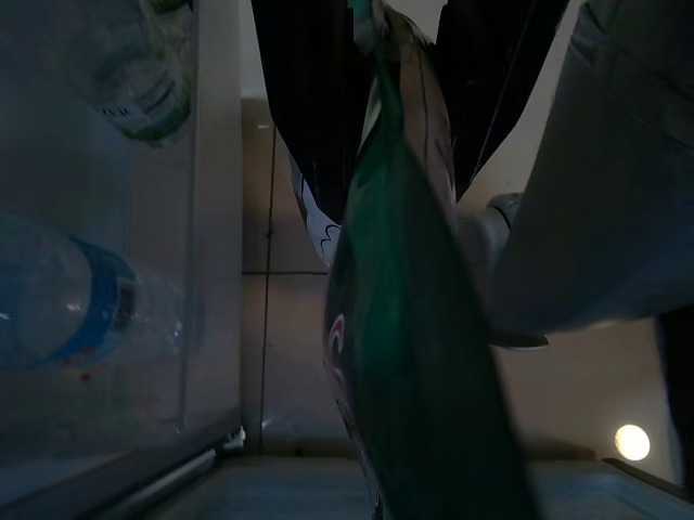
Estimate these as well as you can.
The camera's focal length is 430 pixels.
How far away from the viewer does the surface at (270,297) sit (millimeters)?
about 629 millimeters
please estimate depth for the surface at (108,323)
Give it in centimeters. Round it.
about 18 centimeters
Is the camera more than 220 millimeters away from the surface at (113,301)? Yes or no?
no
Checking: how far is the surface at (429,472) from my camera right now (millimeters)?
about 55 millimeters
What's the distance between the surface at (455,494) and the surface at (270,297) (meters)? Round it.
about 0.59 meters
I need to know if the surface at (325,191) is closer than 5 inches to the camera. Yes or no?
yes
